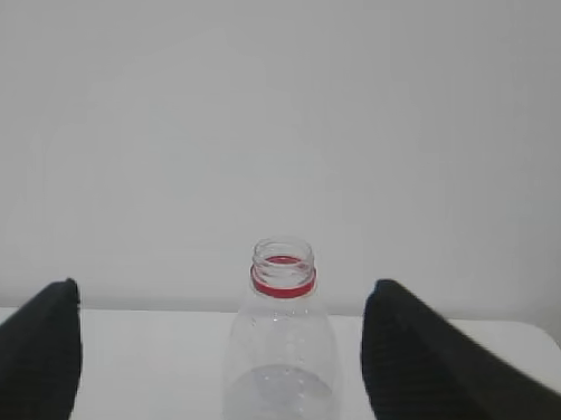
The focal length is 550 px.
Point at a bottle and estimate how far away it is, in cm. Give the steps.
Pixel: (282, 385)
Edge pixels: (225, 355), (336, 355)
Size in the image = 336 - 225 = 111 px
True size ≈ 5.7 cm
Depth = focal length · true size / size in the image = 550 · 5.7 / 111 = 28.2 cm
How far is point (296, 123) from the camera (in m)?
0.495
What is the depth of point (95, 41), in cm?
47.6
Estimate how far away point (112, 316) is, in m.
0.574
